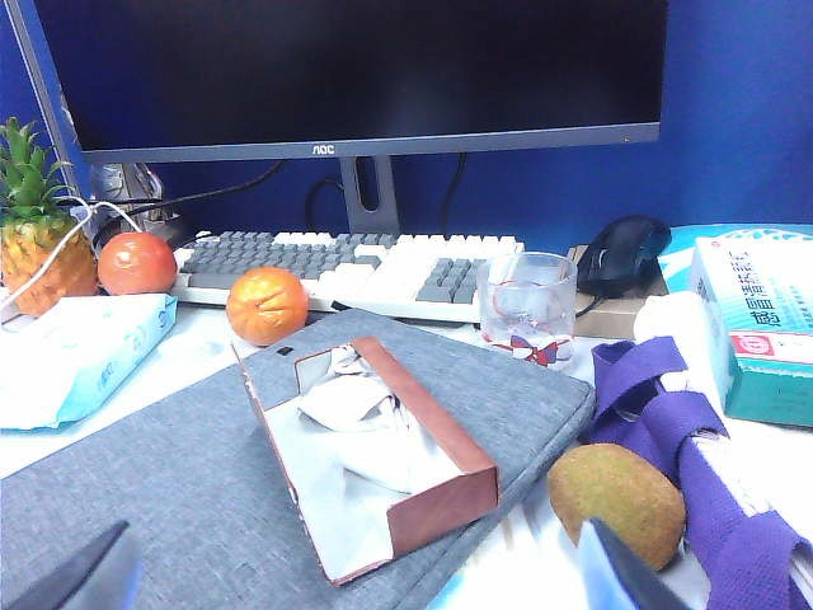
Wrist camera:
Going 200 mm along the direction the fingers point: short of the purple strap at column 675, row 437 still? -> nope
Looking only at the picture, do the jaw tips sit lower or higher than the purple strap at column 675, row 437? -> The jaw tips are lower in the picture.
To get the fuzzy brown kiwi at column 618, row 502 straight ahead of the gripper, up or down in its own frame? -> To aim directly at the fuzzy brown kiwi at column 618, row 502, the end effector must shift, in its own frame, down.
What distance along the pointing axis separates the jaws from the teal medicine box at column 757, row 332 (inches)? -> Ignoring sideways offset, the teal medicine box at column 757, row 332 is ahead of the fingertips along the approach axis by 8.0 in.
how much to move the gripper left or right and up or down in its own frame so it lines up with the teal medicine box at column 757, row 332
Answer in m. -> To center the teal medicine box at column 757, row 332 on the tool axis, the gripper moves 0.192 m right and 0.097 m down.
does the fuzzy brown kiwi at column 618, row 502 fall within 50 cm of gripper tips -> yep
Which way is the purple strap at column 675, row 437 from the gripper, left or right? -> With respect to the fingers, the purple strap at column 675, row 437 is located on the right.
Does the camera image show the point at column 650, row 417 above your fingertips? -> Yep.
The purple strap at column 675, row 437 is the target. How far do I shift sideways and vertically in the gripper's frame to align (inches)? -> The sideways and vertical offset from the gripper's axis to the purple strap at column 675, row 437 is 5.6 in right and 5.4 in down.
